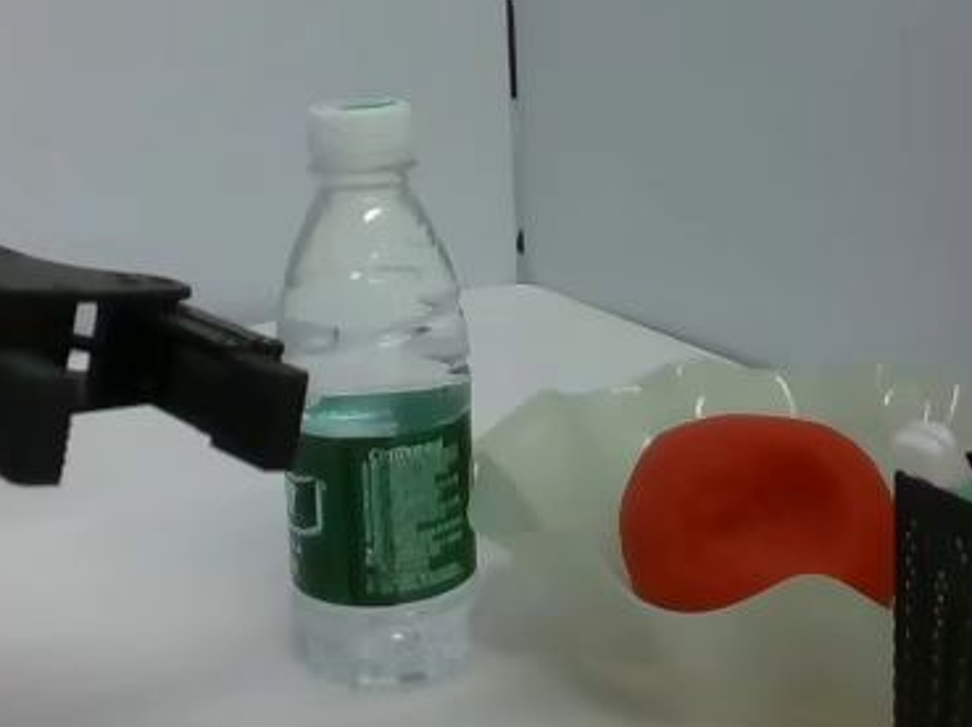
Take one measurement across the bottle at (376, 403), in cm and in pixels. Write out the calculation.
Real span ≈ 18.1 cm
Edge pixels: (364, 104), (389, 685)
Span in pixels = √((389 - 364)² + (685 - 104)²) = 582 px
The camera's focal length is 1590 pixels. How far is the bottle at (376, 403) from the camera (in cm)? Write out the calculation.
Depth = focal length × real span / span in pixels = 1590 × 18.1 / 582 = 49.4 cm
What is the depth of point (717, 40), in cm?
80.2
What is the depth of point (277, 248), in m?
0.939
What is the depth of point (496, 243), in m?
1.001
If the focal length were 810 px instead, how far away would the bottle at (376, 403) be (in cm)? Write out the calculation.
Depth = focal length × real span / span in pixels = 810 × 18.1 / 582 = 25.2 cm
